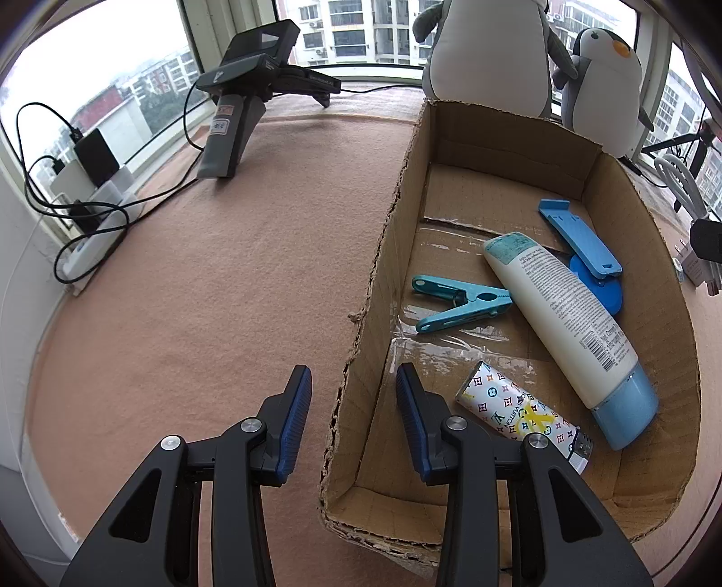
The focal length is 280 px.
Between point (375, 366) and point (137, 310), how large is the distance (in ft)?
0.652

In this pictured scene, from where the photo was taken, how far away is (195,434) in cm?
12.9

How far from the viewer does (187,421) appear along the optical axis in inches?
5.24

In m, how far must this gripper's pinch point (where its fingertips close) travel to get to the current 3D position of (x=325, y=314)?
0.046

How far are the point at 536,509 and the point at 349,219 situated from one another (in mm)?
199

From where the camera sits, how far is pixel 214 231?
0.694 feet

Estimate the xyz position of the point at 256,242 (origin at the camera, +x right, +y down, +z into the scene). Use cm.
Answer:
(-7.5, -4.8, 19.6)

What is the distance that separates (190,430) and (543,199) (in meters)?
0.299

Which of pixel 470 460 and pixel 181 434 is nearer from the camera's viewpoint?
pixel 470 460

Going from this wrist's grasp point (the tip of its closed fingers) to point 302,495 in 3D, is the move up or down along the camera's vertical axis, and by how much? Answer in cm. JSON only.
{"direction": "down", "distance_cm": 5.7}

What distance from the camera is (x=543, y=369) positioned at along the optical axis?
12.5cm

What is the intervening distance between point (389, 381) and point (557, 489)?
0.093m

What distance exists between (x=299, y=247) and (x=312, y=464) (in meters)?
0.138

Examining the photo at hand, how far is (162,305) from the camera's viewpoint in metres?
0.177

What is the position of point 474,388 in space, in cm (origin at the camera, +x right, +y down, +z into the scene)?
(5.3, 3.6, 11.3)

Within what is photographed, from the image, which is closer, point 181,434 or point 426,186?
point 181,434

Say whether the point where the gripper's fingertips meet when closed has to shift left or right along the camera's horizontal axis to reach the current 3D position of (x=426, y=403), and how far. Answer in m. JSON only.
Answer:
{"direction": "right", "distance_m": 0.024}

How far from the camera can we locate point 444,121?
18.3 centimetres

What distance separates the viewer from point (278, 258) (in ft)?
0.610

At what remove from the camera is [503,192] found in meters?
0.197

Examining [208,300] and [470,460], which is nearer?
[470,460]

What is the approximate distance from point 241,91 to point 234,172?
96mm

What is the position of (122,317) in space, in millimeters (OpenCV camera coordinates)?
(-200, 9, 176)

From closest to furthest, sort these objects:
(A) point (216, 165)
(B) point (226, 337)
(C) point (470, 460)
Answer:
1. (C) point (470, 460)
2. (B) point (226, 337)
3. (A) point (216, 165)

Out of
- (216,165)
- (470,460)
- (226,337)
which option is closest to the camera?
(470,460)

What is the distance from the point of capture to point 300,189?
225 mm

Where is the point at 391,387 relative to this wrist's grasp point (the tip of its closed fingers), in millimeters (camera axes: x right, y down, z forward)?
(18, 4, 0)
